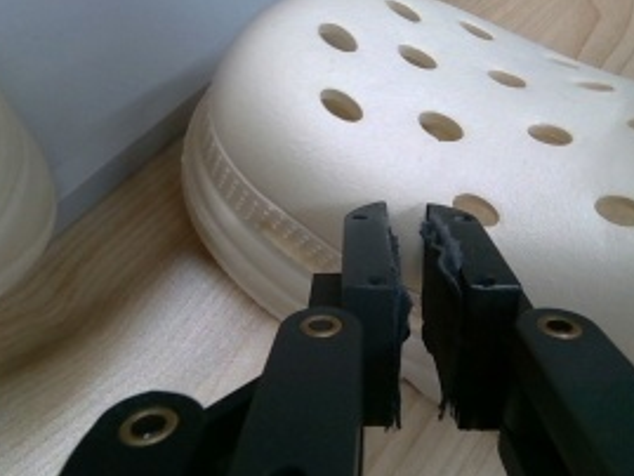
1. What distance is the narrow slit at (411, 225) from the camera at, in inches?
~4.0 in
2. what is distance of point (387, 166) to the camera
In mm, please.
~106 mm
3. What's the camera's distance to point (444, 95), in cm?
~12.1 cm
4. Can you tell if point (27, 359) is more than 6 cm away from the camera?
Yes
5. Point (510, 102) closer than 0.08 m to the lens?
No
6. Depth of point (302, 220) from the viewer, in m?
~0.112 m
